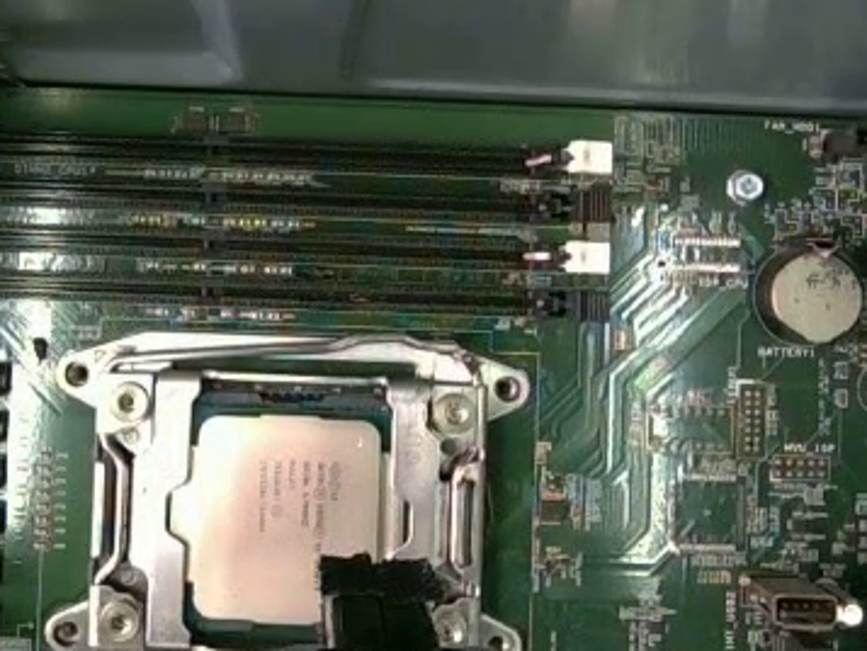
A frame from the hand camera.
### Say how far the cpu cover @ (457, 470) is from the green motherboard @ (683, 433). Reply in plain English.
About 5.2 centimeters apart.

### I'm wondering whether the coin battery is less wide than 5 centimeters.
yes

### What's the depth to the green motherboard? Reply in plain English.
I'd say 21.1 centimeters.

